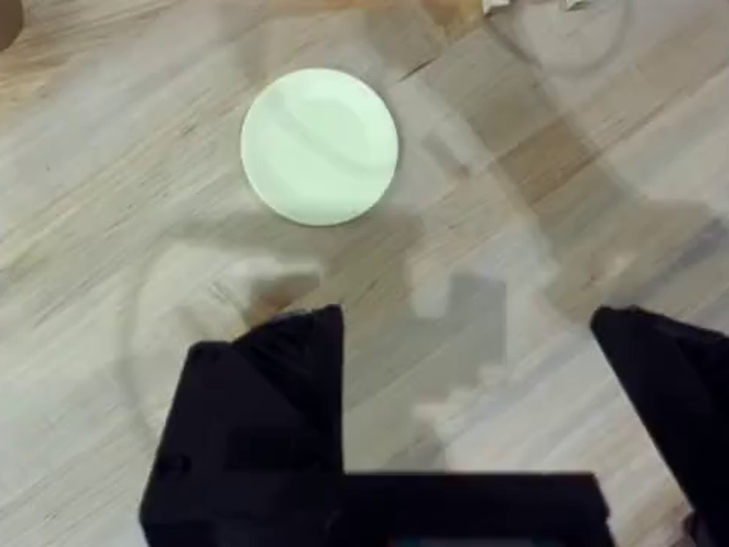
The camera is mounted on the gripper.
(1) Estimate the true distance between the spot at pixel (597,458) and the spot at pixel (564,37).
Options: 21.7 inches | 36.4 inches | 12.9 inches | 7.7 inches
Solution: 12.9 inches
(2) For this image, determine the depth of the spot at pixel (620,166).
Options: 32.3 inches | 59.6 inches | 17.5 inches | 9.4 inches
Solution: 17.5 inches
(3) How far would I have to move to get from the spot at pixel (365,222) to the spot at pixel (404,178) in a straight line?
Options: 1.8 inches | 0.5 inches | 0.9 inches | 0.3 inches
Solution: 1.8 inches
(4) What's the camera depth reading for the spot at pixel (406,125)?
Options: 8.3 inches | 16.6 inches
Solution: 16.6 inches
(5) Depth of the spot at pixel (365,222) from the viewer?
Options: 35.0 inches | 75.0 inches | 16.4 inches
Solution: 16.4 inches
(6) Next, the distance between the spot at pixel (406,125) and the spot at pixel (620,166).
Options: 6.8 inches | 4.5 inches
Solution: 6.8 inches
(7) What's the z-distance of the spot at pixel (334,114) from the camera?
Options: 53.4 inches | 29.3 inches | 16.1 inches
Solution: 16.1 inches
